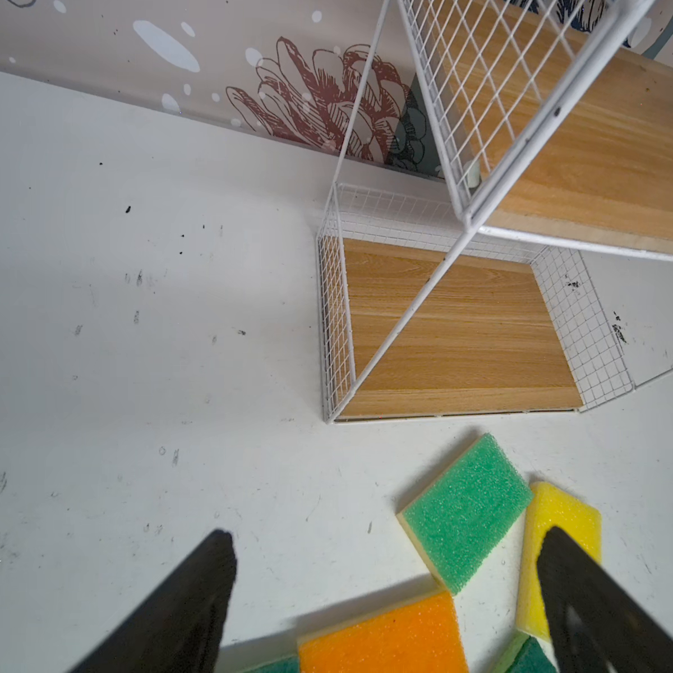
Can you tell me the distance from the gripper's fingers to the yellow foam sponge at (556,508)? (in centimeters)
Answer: The yellow foam sponge at (556,508) lies roughly 32.5 centimeters from the fingertips.
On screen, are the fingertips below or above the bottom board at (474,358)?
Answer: The fingertips appear below the bottom board at (474,358) in the frame.
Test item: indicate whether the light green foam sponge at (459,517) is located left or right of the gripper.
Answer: With respect to the fingers, the light green foam sponge at (459,517) is located on the right.
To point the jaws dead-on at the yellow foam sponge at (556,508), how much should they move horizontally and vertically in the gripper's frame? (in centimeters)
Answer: The in-plane displacement from the gripper axis to the yellow foam sponge at (556,508) amounts to 16.4 centimeters to the right and 21.3 centimeters down.
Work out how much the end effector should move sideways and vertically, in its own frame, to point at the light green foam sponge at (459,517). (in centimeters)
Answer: The alignment correction needed for the light green foam sponge at (459,517) in the tool frame is 6.6 centimeters to the right and 19.0 centimeters down.
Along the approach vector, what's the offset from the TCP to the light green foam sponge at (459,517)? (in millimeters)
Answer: Projected onto the approach axis, the distance from the fingertips to the light green foam sponge at (459,517) comes to 157 millimeters.
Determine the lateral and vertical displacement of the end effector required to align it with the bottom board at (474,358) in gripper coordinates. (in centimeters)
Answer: To center the bottom board at (474,358) on the tool axis, the gripper moves 10.1 centimeters to the right and 12.4 centimeters down.
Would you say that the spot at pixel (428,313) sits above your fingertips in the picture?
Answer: Yes.
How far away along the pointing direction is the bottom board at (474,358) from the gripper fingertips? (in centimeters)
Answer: Depth-wise, along the approach, the bottom board at (474,358) lies in front of the fingers by 29.0 centimeters.
